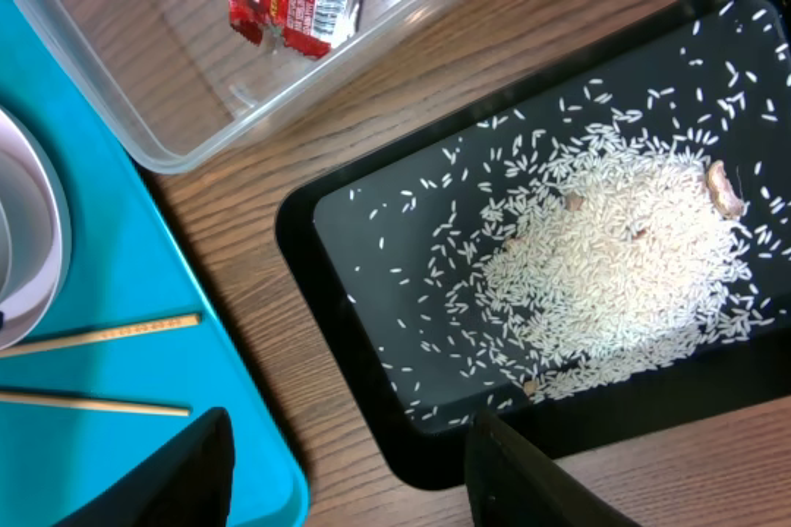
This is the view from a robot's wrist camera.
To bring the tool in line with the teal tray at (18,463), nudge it left.
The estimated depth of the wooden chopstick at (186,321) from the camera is 31.3 cm.
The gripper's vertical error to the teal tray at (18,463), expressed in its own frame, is 22.9 cm down.
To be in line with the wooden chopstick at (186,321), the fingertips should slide 10.7 cm left.
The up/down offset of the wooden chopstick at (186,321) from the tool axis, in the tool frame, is 9.5 cm down.
